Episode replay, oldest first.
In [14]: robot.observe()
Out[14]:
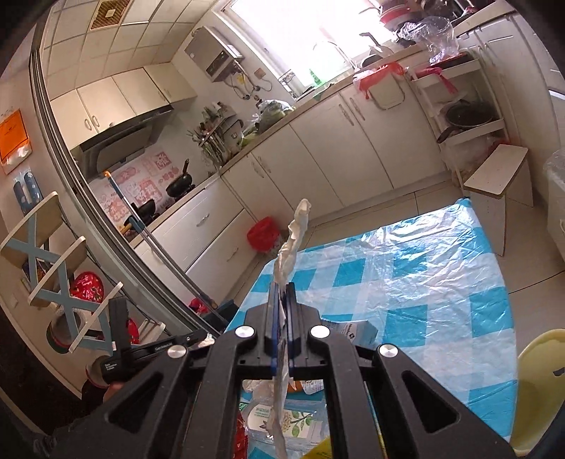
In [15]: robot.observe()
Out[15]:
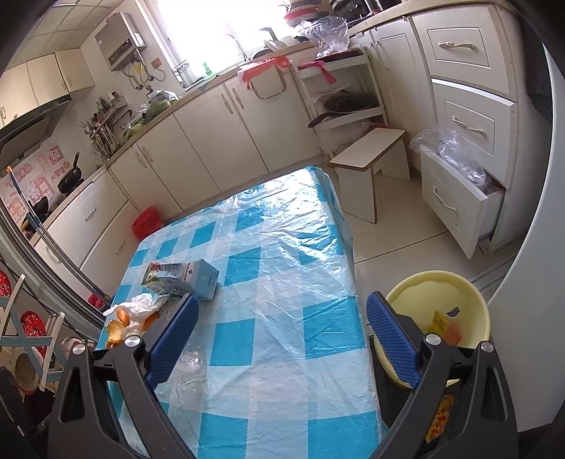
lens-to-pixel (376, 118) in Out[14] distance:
0.933m.
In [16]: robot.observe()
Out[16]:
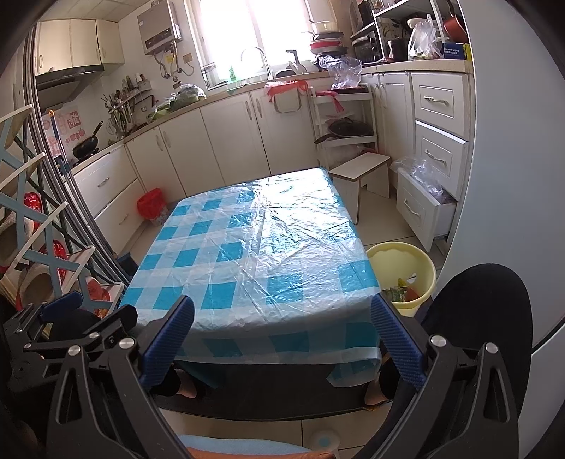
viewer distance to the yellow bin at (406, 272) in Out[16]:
0.578m.
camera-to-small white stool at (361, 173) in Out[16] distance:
0.939m.
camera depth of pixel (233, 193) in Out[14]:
1.689m.
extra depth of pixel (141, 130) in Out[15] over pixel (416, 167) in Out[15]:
0.265m.
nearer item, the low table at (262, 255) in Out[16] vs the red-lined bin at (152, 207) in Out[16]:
The low table.
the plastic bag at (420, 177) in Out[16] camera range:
0.686m.
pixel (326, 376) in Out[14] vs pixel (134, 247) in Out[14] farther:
Pixel (134, 247) in Out[14].
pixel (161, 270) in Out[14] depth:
1.118m.
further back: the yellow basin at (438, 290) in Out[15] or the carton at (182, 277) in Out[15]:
The yellow basin.
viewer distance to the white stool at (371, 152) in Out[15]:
0.710m.
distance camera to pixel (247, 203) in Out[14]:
1.705m.
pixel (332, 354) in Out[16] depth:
0.282m.
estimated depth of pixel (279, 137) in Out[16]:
1.373m.
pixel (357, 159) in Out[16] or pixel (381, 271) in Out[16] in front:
Pixel (381, 271) in Out[16].
